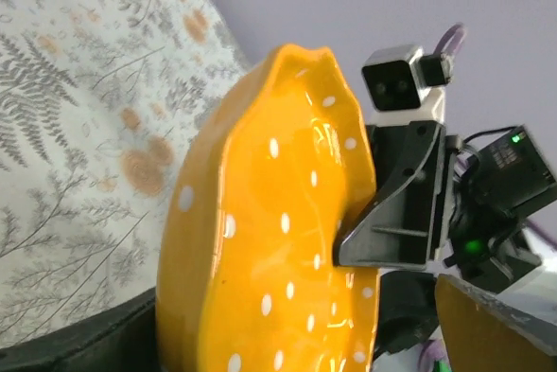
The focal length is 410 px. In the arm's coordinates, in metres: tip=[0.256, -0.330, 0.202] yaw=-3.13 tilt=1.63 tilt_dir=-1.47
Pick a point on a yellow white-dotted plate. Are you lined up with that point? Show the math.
Yellow white-dotted plate: at (268, 317)
Going straight down, the gripper lands at: (271, 301)
Offset right in the image ≈ 0.003 m
Offset up in the image ≈ -0.005 m
Image right, in the arm's axes = (cos(yaw), sin(yaw)) = (cos(-3.13), sin(-3.13)) = (-1.000, -0.012)
Image up, in the arm's axes = (-sin(yaw), cos(yaw)) = (0.012, -1.000)
Move = offset right × image right + offset up × image up = 0.003 × (-1.000, -0.012) + (-0.005) × (0.012, -1.000) = (-0.003, 0.005) m
Goal = tip + move = (0.256, -0.330) + (-0.003, 0.005) = (0.253, -0.325) m
Length of the move = √((-0.003)² + 0.005²) = 0.006 m
Lined up (within 0.02 m)? 0.006 < 0.02, so yes
